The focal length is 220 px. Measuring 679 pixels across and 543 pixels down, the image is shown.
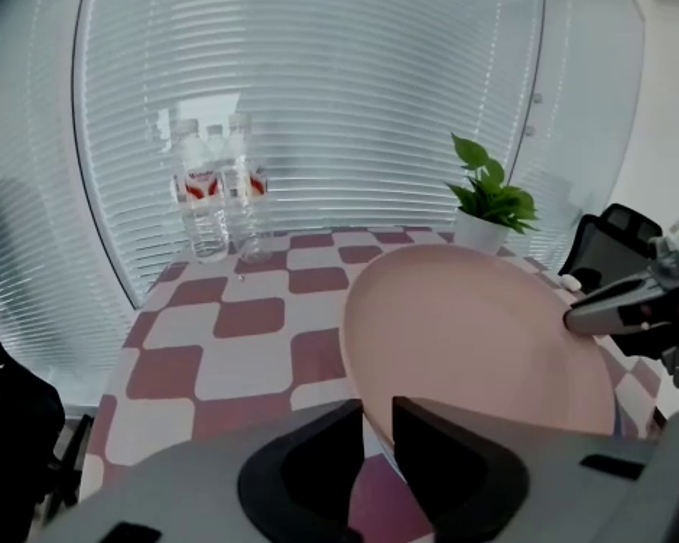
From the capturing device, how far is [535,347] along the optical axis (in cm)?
14.8

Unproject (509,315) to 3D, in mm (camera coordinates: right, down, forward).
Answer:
(173, 42, 179)

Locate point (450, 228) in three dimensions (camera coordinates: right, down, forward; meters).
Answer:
(0.299, -0.124, 0.549)

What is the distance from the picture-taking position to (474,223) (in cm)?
32.0

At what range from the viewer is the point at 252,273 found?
13.20 inches

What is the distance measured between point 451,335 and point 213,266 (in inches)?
14.47

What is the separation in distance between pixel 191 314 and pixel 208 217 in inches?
6.17

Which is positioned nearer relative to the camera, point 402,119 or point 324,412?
point 324,412

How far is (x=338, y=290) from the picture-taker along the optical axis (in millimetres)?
299

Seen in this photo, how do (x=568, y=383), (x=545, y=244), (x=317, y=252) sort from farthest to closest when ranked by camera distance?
(x=545, y=244)
(x=317, y=252)
(x=568, y=383)

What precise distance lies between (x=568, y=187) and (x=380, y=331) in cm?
113.4

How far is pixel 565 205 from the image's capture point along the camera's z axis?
672mm

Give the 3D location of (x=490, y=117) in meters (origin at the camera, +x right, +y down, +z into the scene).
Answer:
(0.381, -0.433, 0.444)

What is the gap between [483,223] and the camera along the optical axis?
30.9cm

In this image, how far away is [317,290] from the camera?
0.979ft

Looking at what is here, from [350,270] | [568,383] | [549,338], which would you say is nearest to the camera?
[568,383]

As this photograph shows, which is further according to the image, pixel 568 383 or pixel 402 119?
pixel 402 119

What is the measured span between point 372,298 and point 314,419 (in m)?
0.10

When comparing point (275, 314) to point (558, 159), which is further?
point (558, 159)

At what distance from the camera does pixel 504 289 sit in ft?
0.63

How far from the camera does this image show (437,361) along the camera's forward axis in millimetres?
147

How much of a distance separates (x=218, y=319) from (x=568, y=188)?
1.26 meters

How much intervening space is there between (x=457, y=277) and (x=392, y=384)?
0.441ft
